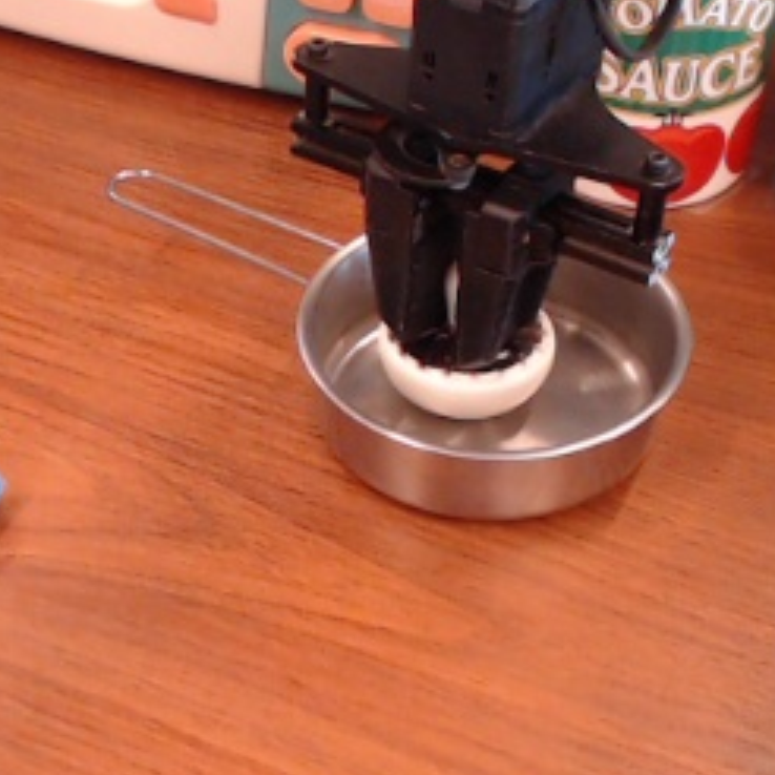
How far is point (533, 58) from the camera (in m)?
0.429
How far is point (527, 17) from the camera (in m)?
0.417
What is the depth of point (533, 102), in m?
0.439
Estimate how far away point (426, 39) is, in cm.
43.4
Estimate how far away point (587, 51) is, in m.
0.453
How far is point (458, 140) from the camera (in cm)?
44.2
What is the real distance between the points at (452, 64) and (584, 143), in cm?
3.5
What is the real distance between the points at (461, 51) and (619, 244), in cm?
5.7
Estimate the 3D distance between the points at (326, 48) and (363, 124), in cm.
2.1
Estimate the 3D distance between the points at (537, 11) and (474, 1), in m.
0.014
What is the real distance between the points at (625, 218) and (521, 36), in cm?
5.3
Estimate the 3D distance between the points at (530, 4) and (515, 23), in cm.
0.5
